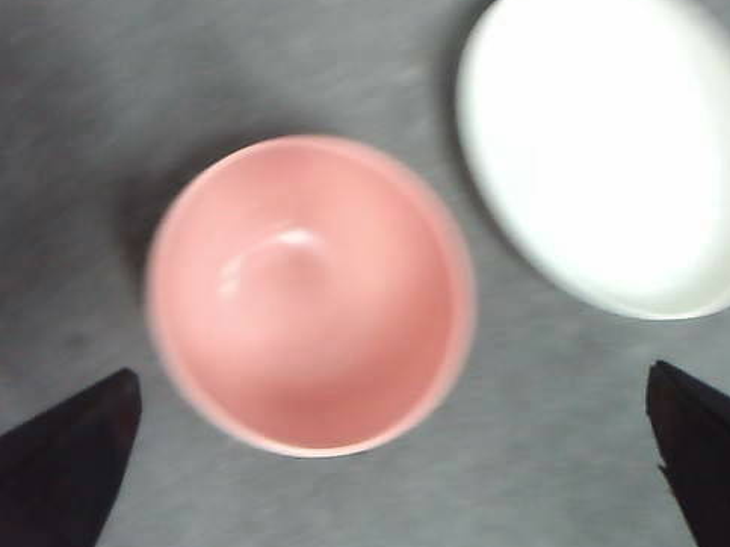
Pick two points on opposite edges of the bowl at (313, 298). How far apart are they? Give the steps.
Actual size ~ 12.2 cm
Opposite edges: (309, 136), (309, 455)
Size in the image = 455 - 136 = 319 px
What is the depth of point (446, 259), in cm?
29.2
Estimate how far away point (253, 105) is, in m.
0.328
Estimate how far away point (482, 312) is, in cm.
34.2
